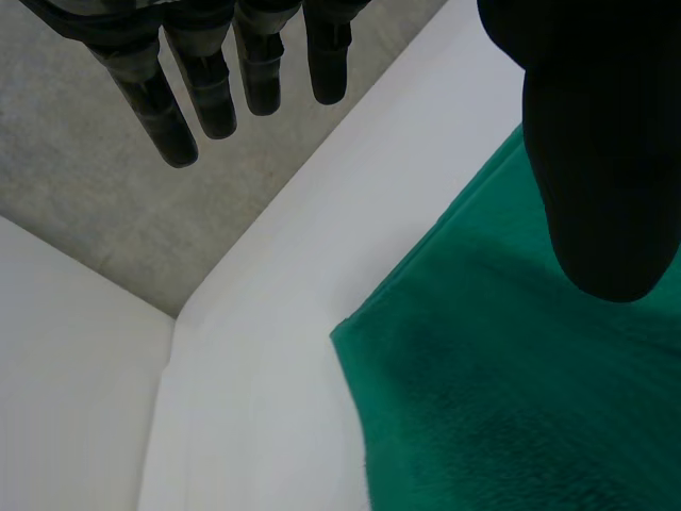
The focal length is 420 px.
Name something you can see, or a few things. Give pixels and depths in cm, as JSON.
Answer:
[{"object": "green towel", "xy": [511, 405], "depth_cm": 15.4}]

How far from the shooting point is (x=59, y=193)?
595 mm

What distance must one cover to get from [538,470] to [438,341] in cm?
7.0

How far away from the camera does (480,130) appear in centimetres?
32.1

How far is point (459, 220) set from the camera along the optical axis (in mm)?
257

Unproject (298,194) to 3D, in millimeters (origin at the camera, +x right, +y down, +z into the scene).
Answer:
(-61, -91, 589)

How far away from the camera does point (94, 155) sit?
0.59 meters

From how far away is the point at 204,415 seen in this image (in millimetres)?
369

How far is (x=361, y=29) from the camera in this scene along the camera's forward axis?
0.63 m

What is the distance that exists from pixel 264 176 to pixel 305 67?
0.576 ft

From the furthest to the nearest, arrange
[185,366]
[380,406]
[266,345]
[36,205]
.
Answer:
1. [36,205]
2. [185,366]
3. [266,345]
4. [380,406]

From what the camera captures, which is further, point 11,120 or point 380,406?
point 11,120

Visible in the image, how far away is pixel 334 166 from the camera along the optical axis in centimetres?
54.0

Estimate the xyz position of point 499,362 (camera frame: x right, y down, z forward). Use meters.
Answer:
(0.064, 0.042, 0.167)

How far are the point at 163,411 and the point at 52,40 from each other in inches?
19.17

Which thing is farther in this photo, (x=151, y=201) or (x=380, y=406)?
(x=151, y=201)

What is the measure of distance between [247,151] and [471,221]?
481mm

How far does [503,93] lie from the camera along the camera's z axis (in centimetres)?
32.9
